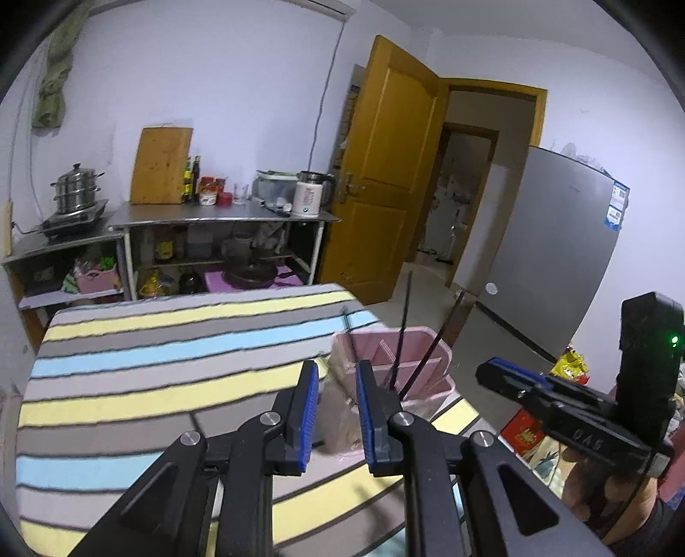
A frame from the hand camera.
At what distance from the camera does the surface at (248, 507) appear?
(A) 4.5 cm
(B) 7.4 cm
(A)
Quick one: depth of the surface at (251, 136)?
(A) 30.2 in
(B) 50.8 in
(B)
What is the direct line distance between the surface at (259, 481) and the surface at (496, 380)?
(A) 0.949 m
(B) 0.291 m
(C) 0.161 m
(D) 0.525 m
(C)
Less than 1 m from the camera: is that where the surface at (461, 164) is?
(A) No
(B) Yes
(A)
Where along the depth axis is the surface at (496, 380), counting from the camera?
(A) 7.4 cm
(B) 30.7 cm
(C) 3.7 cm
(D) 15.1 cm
(D)
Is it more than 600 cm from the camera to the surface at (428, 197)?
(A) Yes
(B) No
(B)
